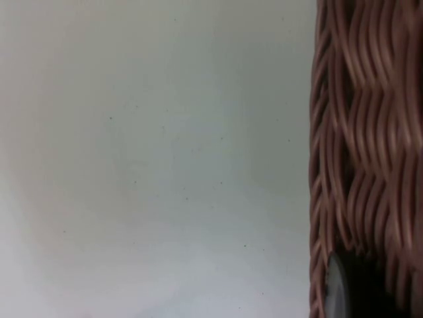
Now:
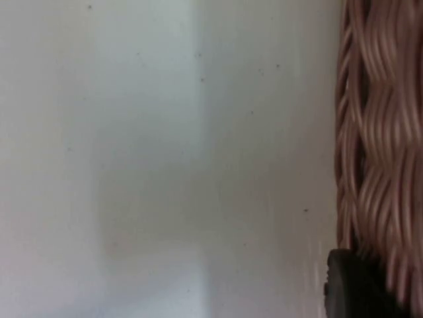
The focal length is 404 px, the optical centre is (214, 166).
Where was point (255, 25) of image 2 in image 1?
[196, 183]
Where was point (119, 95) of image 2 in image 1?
[143, 228]
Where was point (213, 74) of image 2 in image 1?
[181, 208]
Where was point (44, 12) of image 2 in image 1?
[110, 205]
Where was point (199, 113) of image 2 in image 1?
[177, 226]
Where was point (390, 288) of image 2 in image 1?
on the gripper
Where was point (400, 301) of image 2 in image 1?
on the gripper
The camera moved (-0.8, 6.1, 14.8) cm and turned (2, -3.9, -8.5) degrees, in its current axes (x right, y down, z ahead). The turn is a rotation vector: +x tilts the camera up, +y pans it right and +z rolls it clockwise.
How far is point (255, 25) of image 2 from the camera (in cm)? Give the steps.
Same point in image 1: (196, 183)
Lens distortion: small
With the camera's turn undone = (196, 183) rotated by (-2, 3.9, 8.5) degrees = (220, 196)
Parallax in y = 196 − 25 = 171 px
Pixels from centre = 196 − 166 = 30 px
Depth = (focal length × move down − pixels from centre × move ahead) ÷ parallax = (404 × 6.1 − 30 × 14.8) ÷ 171 = (2464.4 − 444) ÷ 171 = 2020.4 ÷ 171 = 11.8 cm
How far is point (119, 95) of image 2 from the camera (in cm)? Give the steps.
Same point in image 1: (143, 228)
Lens distortion: small
With the camera's turn undone = (143, 228) rotated by (-2, 3.9, 8.5) degrees = (161, 233)
Parallax in y = 233 − 95 = 138 px
Pixels from centre = 233 − 166 = 67 px
Depth = (focal length × move down − pixels from centre × move ahead) ÷ parallax = (404 × 6.1 − 67 × 14.8) ÷ 138 = (2464.4 − 991.6) ÷ 138 = 1472.8 ÷ 138 = 10.7 cm
